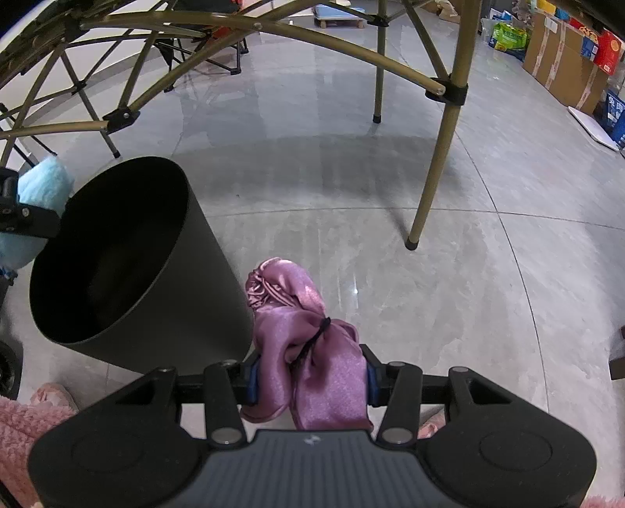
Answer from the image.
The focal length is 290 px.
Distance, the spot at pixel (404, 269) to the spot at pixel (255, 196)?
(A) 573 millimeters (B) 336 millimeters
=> B
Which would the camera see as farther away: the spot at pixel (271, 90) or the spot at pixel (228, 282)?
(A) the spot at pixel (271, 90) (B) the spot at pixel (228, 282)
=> A
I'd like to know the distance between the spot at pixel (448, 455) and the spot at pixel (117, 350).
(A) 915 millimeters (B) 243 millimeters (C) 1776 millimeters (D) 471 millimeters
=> B
